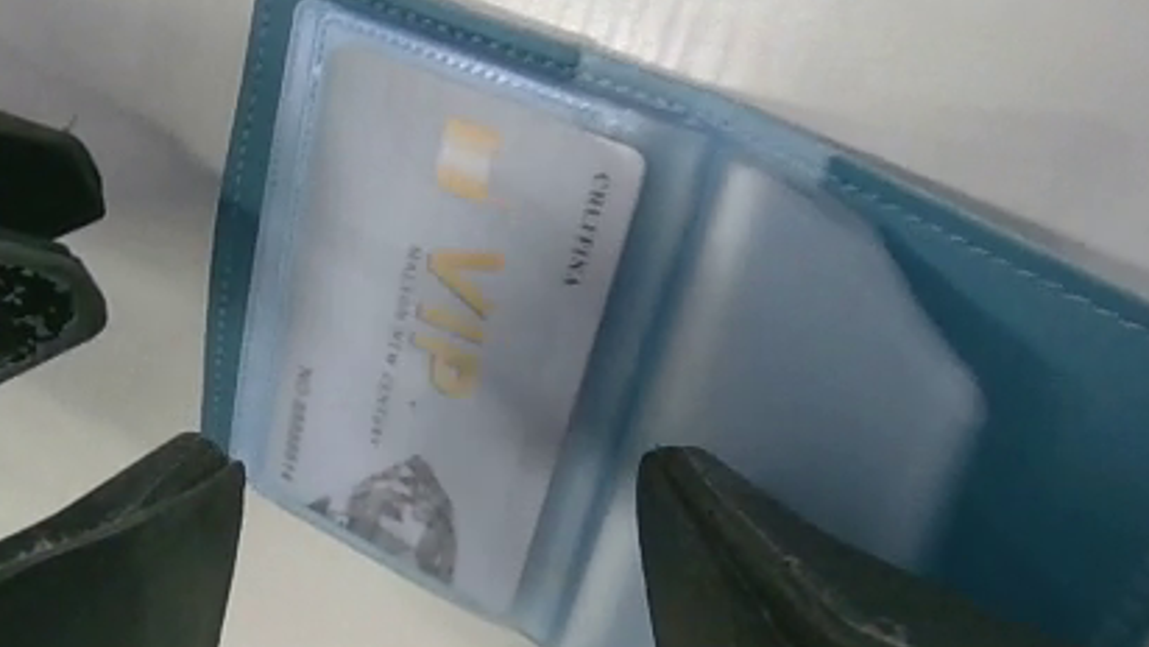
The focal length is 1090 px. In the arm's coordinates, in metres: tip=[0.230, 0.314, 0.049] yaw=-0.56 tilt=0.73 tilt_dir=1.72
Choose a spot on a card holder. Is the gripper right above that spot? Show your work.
Card holder: at (520, 260)
Going straight down, the gripper lands at: (544, 400)
Offset right in the image ≈ -0.004 m
Offset up in the image ≈ 0.023 m
Image right, in the arm's axes = (cos(yaw), sin(yaw)) = (cos(-0.56), sin(-0.56)) = (0.847, -0.531)
Image up, in the arm's axes = (-sin(yaw), cos(yaw)) = (0.531, 0.847)
Move = offset right × image right + offset up × image up = -0.004 × (0.847, -0.531) + 0.023 × (0.531, 0.847) = (0.009, 0.022) m
Target = tip + move = (0.230, 0.314) + (0.009, 0.022) = (0.239, 0.336) m
Length of the move = √(0.009² + 0.022²) = 0.024 m
Lined up (within 0.02 m)? 0.024 ≥ 0.02, so no
